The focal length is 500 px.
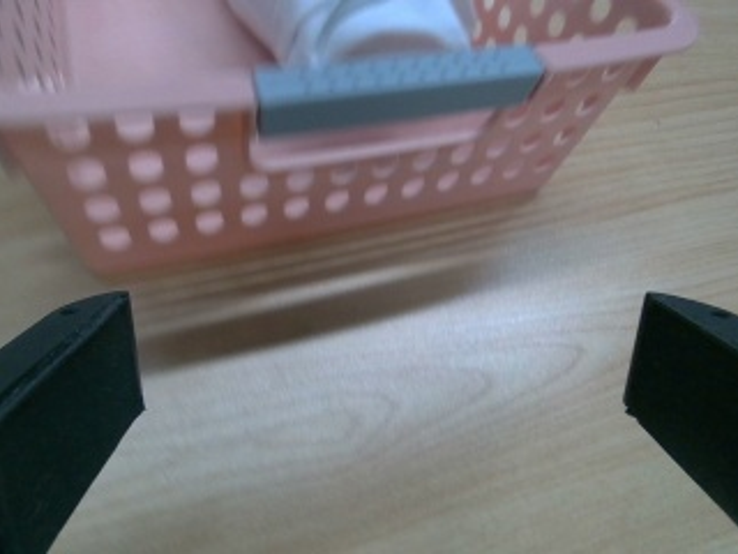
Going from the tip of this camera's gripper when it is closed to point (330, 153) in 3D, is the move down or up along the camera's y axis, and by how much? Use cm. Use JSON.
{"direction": "up", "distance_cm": 4.6}

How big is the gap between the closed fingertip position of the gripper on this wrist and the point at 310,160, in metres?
0.062

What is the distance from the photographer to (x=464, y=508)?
0.519 feet

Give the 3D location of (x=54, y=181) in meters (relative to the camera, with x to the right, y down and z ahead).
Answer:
(-0.082, -0.025, 0.126)

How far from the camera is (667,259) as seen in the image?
22.9 cm

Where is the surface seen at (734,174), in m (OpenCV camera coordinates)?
(0.189, -0.053, 0.269)

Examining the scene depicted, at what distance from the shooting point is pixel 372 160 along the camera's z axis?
0.166 meters

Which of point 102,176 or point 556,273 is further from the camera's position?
point 556,273

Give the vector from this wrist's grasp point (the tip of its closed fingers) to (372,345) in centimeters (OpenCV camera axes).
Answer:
(-0.2, 1.7, 6.6)

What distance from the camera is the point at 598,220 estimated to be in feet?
0.766

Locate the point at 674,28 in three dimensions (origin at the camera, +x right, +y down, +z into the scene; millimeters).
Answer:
(96, -78, 163)

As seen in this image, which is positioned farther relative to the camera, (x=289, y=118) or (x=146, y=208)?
(x=146, y=208)

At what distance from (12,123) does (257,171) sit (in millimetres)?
64

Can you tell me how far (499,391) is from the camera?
180 mm

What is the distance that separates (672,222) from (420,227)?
124mm

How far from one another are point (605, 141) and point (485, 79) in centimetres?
16.2

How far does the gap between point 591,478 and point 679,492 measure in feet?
0.103

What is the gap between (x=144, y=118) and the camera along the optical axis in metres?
0.117

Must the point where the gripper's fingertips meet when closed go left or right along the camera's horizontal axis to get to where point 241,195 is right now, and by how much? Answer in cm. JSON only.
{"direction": "left", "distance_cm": 4.4}

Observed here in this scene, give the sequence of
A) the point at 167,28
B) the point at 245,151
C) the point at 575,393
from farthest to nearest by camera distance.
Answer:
the point at 167,28 > the point at 575,393 > the point at 245,151

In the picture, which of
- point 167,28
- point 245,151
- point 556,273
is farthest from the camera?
point 167,28

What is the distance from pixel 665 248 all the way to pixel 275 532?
0.203 m

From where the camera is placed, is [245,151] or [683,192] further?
[683,192]

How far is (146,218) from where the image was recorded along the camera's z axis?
0.496 feet

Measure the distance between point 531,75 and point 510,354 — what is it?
3.86 inches

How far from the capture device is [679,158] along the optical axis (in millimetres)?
268

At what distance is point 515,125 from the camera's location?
17.6cm
